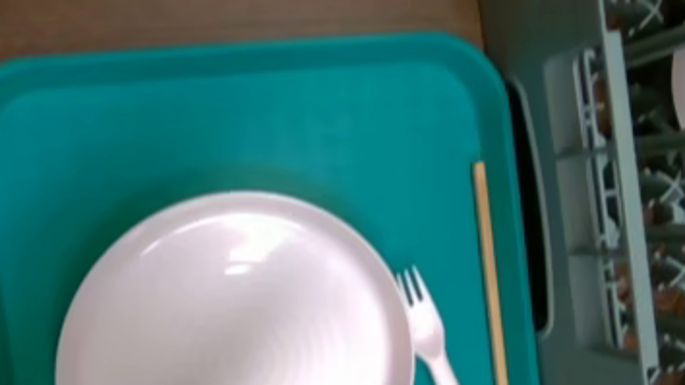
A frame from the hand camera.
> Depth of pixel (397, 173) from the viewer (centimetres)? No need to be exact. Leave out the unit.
37
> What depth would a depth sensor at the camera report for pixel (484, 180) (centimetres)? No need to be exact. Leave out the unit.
38
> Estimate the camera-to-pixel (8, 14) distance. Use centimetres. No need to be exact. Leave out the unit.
33
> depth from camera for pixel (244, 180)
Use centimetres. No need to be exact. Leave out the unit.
35
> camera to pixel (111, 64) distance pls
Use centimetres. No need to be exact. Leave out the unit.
33
